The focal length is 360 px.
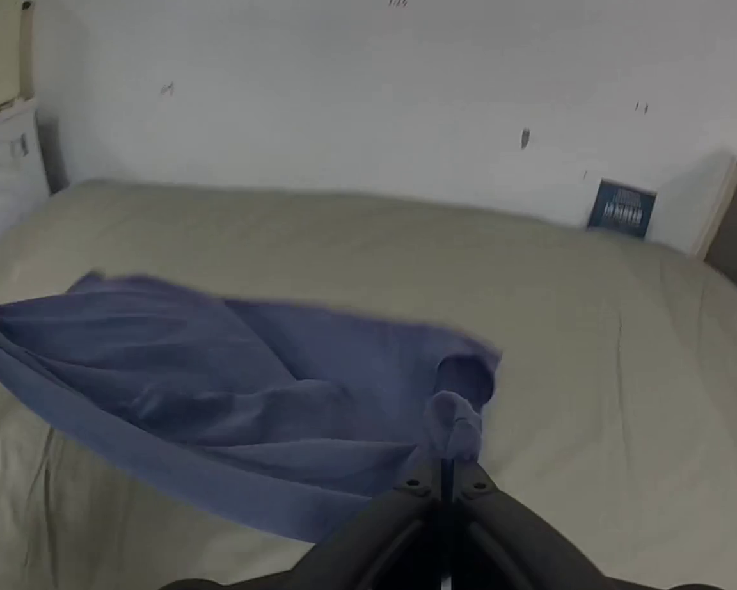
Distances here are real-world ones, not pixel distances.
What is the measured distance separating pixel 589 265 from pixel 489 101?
433mm

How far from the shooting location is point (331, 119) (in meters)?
0.819

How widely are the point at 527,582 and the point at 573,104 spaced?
90.1cm

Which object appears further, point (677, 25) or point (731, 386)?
point (677, 25)

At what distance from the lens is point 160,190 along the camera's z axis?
88.8 cm

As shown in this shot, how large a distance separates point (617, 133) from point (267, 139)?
86.9 centimetres

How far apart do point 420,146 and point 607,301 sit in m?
0.550

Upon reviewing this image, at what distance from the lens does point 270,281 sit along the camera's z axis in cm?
53.5

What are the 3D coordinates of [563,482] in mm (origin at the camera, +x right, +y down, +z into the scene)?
(172, 176, 270)

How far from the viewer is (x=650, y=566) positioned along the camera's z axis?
185 millimetres

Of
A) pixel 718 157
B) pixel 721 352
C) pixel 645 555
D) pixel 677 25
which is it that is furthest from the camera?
pixel 718 157

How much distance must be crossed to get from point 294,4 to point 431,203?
0.593 meters

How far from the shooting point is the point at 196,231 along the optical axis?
66.9cm

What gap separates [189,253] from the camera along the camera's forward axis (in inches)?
23.77

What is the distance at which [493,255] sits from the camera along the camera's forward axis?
0.610 meters

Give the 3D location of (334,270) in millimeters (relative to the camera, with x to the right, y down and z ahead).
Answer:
(-52, -37, 559)

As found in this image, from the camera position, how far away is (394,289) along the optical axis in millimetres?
521

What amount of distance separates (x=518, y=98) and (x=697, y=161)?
521 mm

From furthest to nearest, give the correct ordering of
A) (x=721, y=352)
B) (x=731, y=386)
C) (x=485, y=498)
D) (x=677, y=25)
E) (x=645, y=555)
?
(x=677, y=25) → (x=721, y=352) → (x=731, y=386) → (x=645, y=555) → (x=485, y=498)

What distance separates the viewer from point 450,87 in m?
0.721

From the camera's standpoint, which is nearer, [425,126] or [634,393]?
[634,393]

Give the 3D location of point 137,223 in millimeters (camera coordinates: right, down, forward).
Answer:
(-525, -158, 715)

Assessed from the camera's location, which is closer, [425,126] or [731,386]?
[731,386]
